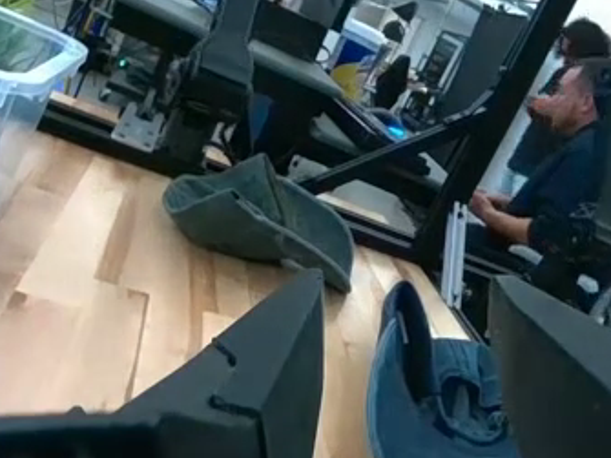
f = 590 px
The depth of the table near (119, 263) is 48 cm.
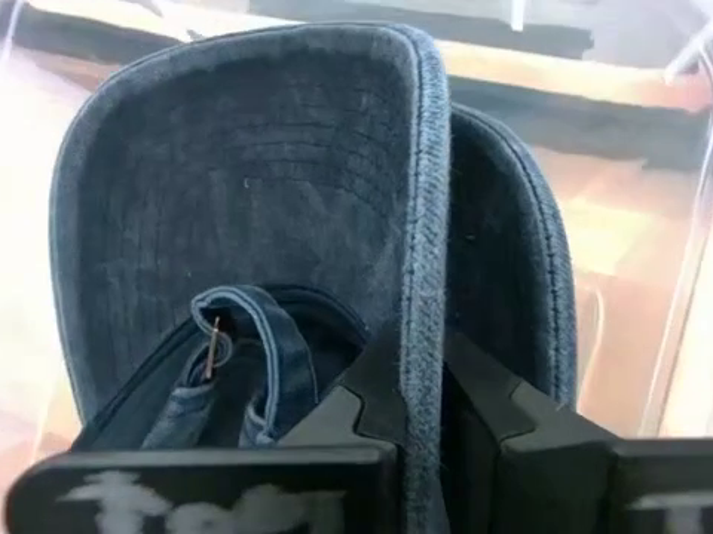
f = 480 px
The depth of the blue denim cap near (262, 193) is 16 cm.
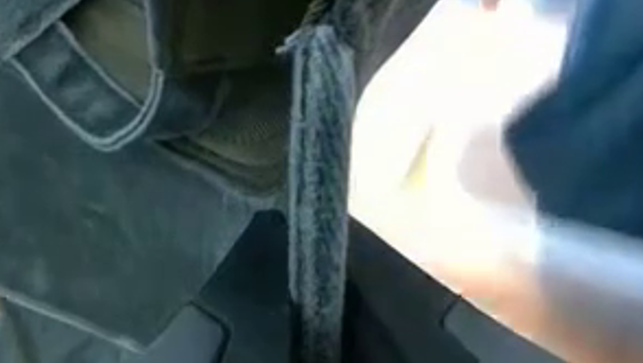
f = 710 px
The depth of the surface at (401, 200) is 48 cm.
